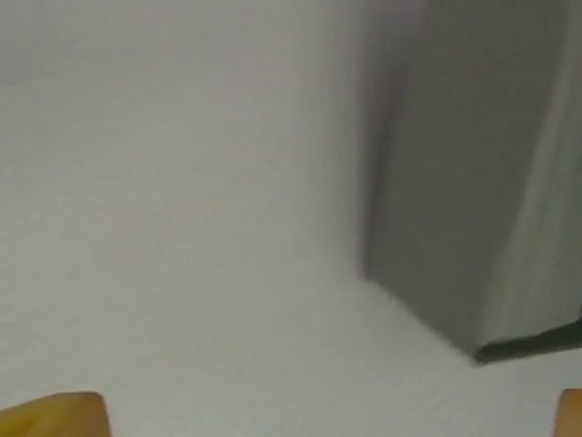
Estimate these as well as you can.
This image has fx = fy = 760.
For this image, determine the depth of the spot at (532, 14). 15.8cm.
How much distance separates the camera from the spot at (277, 223)? 18.5cm.
Which is closer to the camera if you compare the spot at (261, 126) and the spot at (95, 426)? The spot at (95, 426).
What is the true 3D distance from the spot at (95, 426) to the spot at (277, 223)? 10.0cm.
In this photo, does the spot at (476, 60) lie less than 40cm from the point the shot was taken from? Reply YES or NO. YES.
Give the 3D distance separating the spot at (532, 14) and the spot at (476, 60). 1.8cm.
